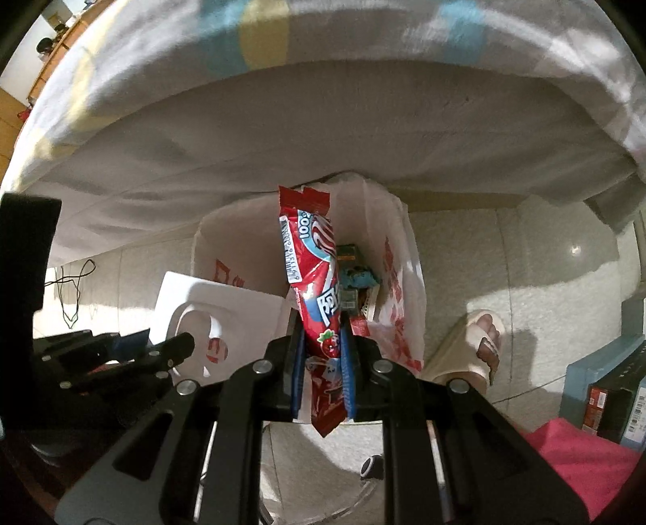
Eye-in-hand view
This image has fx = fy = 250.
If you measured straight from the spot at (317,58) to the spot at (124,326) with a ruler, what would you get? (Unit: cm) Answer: Roughly 76.2 centimeters.
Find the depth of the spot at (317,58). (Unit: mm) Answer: Roughly 63 millimeters.
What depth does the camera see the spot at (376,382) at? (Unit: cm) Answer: Roughly 7.2 centimeters.
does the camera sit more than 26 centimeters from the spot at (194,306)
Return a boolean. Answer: False
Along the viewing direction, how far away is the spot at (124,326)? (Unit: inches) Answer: Roughly 20.4 inches.
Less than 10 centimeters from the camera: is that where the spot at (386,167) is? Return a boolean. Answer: False
